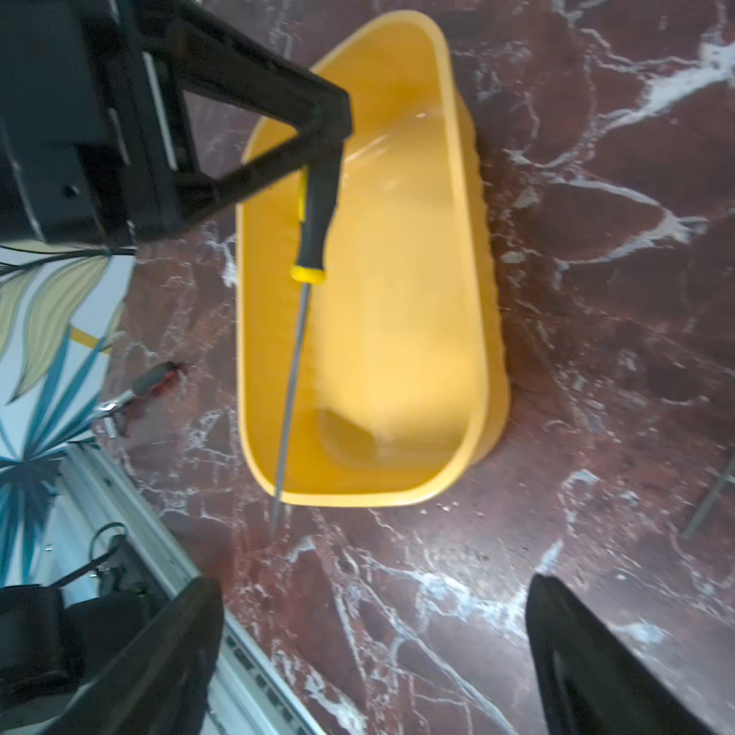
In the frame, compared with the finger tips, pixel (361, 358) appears higher.
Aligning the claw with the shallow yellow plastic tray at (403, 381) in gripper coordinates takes 19 mm to the right and 41 mm down.
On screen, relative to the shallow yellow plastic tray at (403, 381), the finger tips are lower.
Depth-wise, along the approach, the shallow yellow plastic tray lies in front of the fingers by 171 mm.
